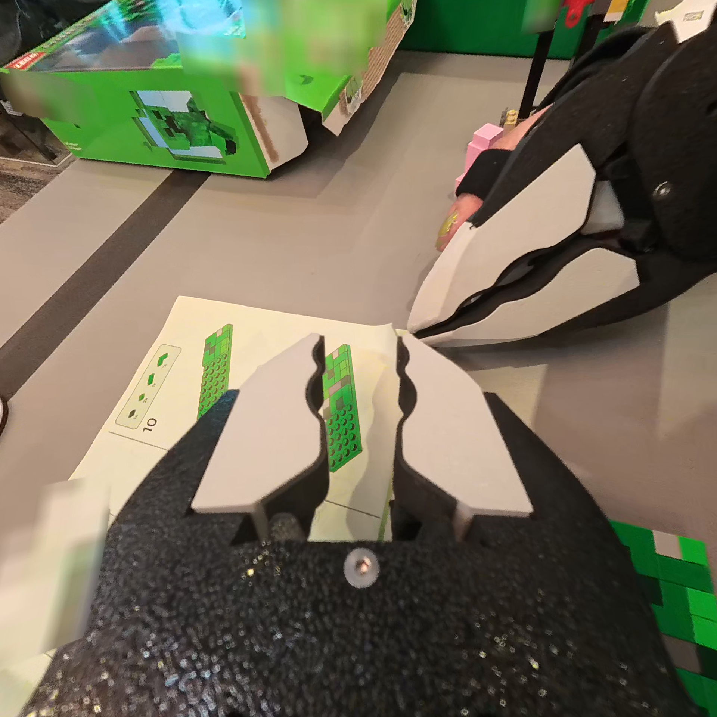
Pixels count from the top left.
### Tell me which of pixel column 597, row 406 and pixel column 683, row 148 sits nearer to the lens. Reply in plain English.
Pixel column 683, row 148 is closest.

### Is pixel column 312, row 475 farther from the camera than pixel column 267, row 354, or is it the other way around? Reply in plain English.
The farther one is pixel column 267, row 354.

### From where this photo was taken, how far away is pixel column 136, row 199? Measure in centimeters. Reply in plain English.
Around 28.4 centimeters.

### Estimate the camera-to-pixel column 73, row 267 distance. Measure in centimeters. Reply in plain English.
25.3 centimeters.

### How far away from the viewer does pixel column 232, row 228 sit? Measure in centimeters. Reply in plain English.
The camera is 24.4 centimeters from pixel column 232, row 228.

